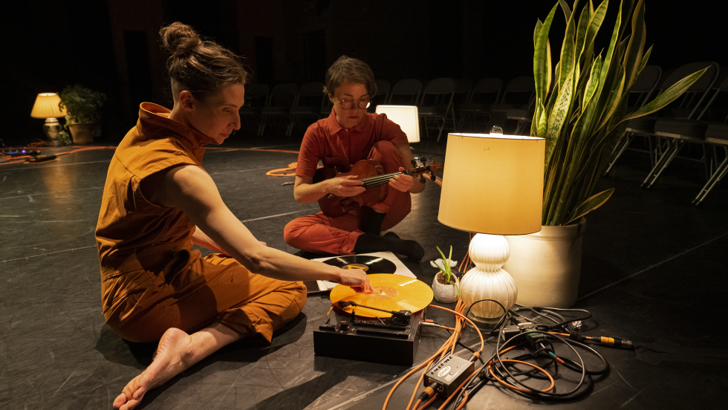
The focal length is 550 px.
Comparing how far the black sock at [388, 245] and the spot at pixel [181, 284] are from the camera, the nearer is the spot at pixel [181, 284].
The segment joining the black vinyl record at [363, 264] and the orange vinyl record at [385, 295] has a length of 0.39m.
In the depth comparison of the black vinyl record at [363, 264] and the white ceramic pot at [547, 265], the closer one is the white ceramic pot.
